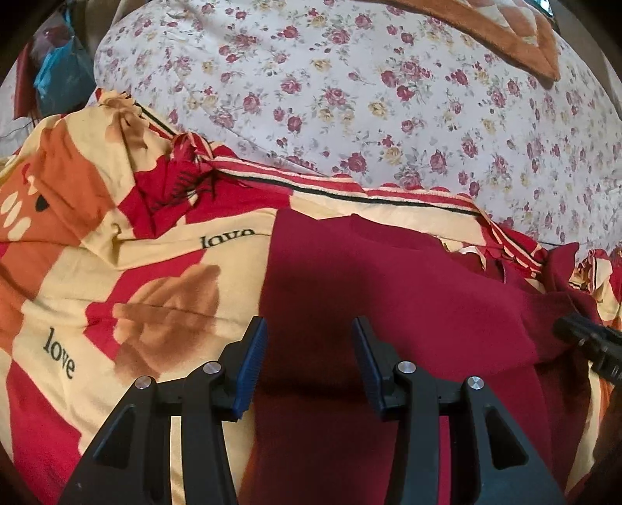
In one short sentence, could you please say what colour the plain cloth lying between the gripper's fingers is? The plain cloth is maroon.
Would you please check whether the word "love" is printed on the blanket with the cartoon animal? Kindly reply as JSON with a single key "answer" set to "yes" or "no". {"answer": "yes"}
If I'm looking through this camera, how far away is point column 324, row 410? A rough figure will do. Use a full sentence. Looking through the camera, point column 324, row 410 is about 12 centimetres away.
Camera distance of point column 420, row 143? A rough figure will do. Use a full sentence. Point column 420, row 143 is at a depth of 26 centimetres.
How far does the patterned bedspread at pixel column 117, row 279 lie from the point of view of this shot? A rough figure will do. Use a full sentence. Relative to the camera, the patterned bedspread at pixel column 117, row 279 sits at a depth of 18 centimetres.
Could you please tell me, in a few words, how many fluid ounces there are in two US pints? 32 US fluid ounces
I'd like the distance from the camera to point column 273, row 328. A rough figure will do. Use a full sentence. From the viewpoint of this photo, point column 273, row 328 is 15 centimetres away.
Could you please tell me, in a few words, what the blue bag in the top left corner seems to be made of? Thin plastic
